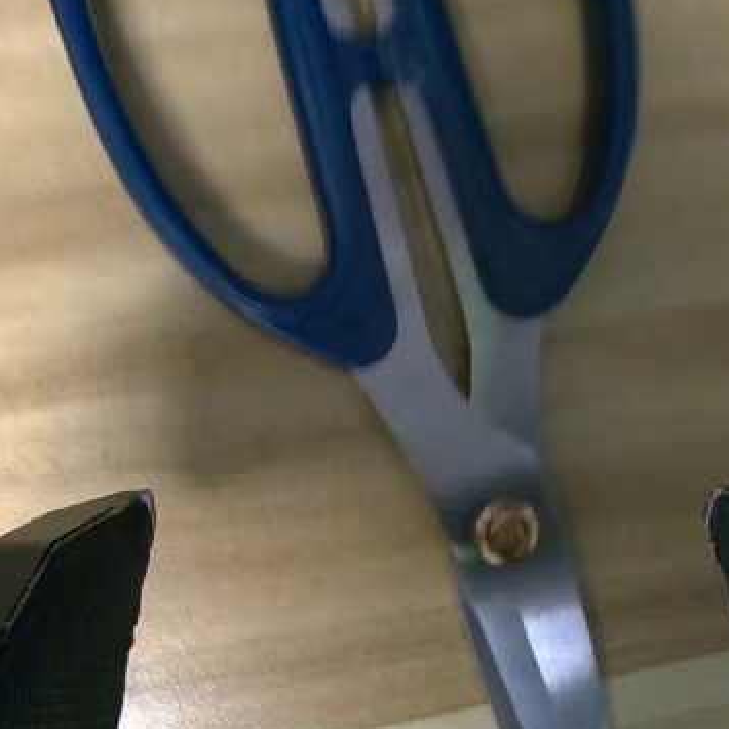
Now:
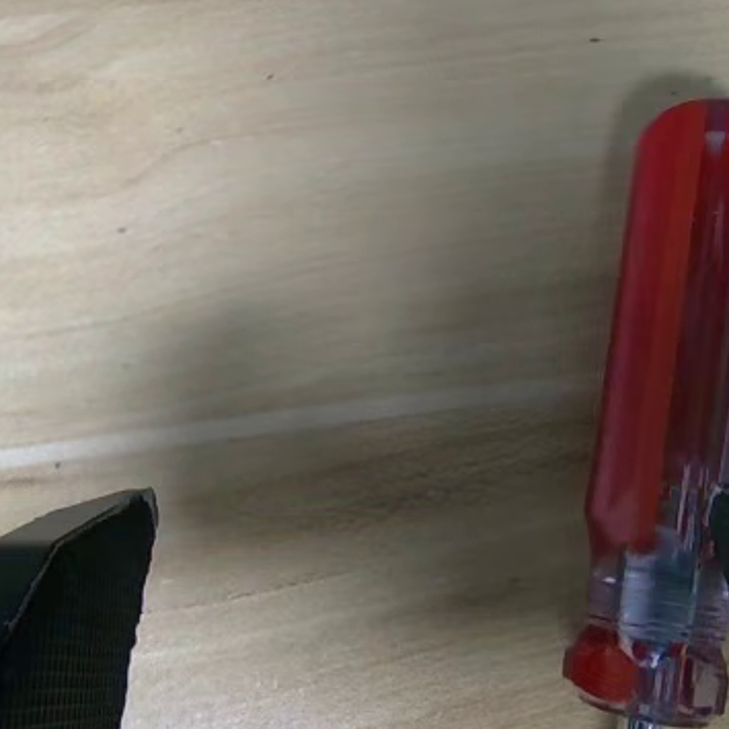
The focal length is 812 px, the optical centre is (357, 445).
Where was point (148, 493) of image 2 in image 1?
on the gripper
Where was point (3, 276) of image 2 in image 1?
out of view
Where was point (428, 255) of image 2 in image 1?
out of view
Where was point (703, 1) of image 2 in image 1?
out of view
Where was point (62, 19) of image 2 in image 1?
out of view
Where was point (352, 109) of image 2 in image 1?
out of view
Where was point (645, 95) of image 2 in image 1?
out of view
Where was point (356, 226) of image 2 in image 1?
out of view
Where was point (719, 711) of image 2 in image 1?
out of view
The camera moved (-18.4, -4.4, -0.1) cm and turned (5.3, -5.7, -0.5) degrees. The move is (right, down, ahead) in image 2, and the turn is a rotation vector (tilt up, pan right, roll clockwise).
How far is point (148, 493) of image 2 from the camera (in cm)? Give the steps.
Same point in image 1: it moves with the camera, so can't triangulate
Depth ≈ 10.4 cm
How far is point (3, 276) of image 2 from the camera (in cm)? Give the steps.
Same point in image 1: out of view, so can't triangulate
Depth ≈ 12.5 cm
